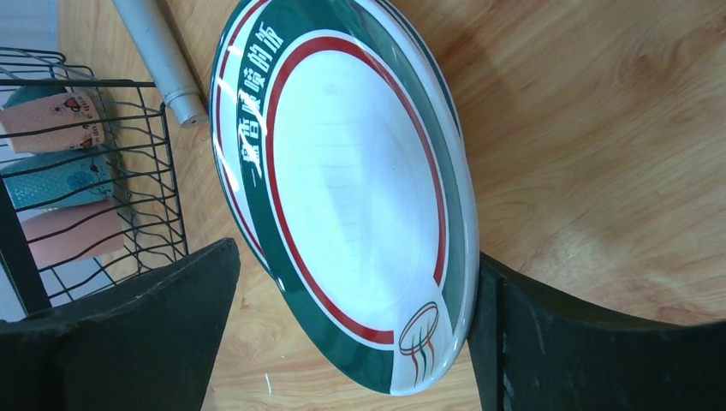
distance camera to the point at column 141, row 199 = 49.7 cm
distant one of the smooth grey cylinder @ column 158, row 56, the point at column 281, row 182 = the smooth grey cylinder @ column 158, row 56
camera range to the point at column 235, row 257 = 14.7 cm
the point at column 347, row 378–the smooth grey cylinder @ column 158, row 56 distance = 31.1 cm
